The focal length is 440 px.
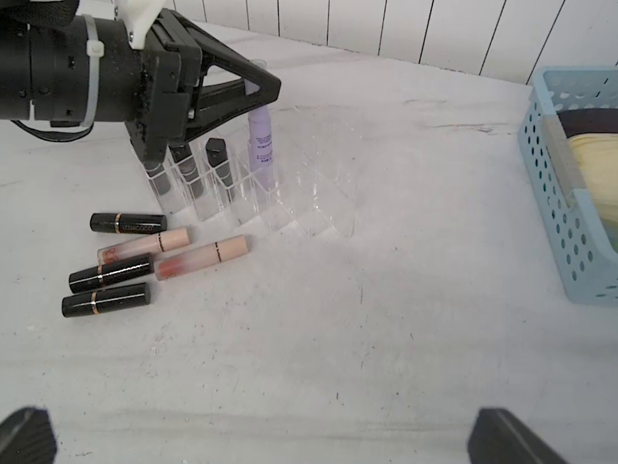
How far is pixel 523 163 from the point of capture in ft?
1.659

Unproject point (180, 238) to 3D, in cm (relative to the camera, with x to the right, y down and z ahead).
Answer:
(-13.2, 0.5, 43.7)

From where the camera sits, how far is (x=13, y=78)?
0.666 ft

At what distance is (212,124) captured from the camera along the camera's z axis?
28.1 cm

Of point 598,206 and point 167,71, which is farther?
point 598,206

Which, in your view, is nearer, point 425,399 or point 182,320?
point 425,399

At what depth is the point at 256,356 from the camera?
392mm

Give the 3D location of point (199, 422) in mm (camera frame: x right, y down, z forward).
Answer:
(-90, 141, 365)

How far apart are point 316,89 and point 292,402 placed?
360 millimetres

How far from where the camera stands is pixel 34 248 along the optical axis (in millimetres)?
445

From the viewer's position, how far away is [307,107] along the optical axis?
21.69 inches

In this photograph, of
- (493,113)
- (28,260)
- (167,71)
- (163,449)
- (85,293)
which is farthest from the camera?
(493,113)

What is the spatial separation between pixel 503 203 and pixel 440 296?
0.127 metres

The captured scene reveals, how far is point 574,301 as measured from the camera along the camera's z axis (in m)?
0.421

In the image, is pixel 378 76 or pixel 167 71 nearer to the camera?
pixel 167 71

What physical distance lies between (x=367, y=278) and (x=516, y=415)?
0.149 m

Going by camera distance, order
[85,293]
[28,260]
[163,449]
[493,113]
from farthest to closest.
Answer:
[493,113]
[28,260]
[85,293]
[163,449]

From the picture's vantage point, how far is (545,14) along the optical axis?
51.4 centimetres

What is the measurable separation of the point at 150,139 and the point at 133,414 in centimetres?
22.6

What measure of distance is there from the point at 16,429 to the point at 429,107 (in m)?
0.541

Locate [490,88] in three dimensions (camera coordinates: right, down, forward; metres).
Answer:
(0.227, -0.172, 0.569)

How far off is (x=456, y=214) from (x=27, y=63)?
399 millimetres

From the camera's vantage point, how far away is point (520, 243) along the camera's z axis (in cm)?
45.2
